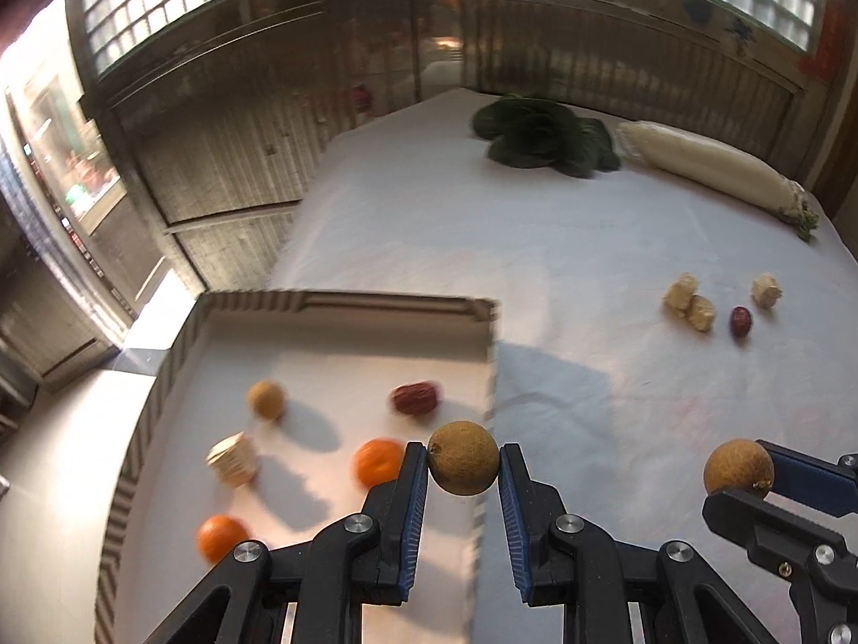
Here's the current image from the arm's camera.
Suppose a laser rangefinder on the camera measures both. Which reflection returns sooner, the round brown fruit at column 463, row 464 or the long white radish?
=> The round brown fruit
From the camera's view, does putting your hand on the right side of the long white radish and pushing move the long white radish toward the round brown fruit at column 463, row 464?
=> Yes
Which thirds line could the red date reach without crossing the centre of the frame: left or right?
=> Right
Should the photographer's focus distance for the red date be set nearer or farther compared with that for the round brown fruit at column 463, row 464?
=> Farther
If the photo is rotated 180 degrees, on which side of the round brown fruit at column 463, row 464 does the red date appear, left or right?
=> Left
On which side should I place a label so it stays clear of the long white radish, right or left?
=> Left
